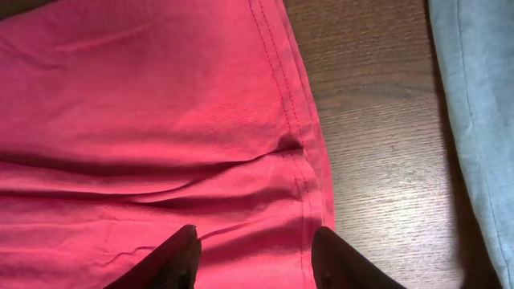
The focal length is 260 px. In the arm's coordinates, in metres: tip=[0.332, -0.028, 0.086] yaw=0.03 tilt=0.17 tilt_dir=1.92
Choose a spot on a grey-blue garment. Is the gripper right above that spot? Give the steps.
Grey-blue garment: at (471, 22)
Spot straight below the gripper: (262, 157)
Gap right in the picture ~ 0.118 m
Gap up in the picture ~ 0.088 m
Picture right, in the arm's axes = (cos(yaw), sin(yaw)) = (cos(0.03), sin(0.03)) = (1.000, 0.030)
Picture up, in the arm's axes = (-sin(yaw), cos(yaw)) = (-0.030, 1.000)
Move = gap right * picture right + gap up * picture up = 0.118 * (1.000, 0.030) + 0.088 * (-0.030, 1.000) = (0.115, 0.092) m
Goal = tip + move = (0.332, -0.028) + (0.115, 0.092) = (0.447, 0.064) m
Length of the move = sqrt(0.115**2 + 0.092**2) = 0.147 m
Lined up (within 0.02 m)? 0.147 >= 0.02, so no
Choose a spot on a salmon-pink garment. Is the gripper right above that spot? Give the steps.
Salmon-pink garment: at (161, 139)
Spot straight below the gripper: (262, 157)
Gap right in the picture ~ -0.073 m
Gap up in the picture ~ 0.011 m
Picture right, in the arm's axes = (cos(yaw), sin(yaw)) = (cos(0.03), sin(0.03)) = (1.000, 0.030)
Picture up, in the arm's axes = (-sin(yaw), cos(yaw)) = (-0.030, 1.000)
Move = gap right * picture right + gap up * picture up = -0.073 * (1.000, 0.030) + 0.011 * (-0.030, 1.000) = (-0.073, 0.009) m
Goal = tip + move = (0.332, -0.028) + (-0.073, 0.009) = (0.259, -0.019) m
Length of the move = sqrt((-0.073)**2 + 0.009**2) = 0.074 m
Lined up (within 0.02 m)? 0.074 >= 0.02, so no
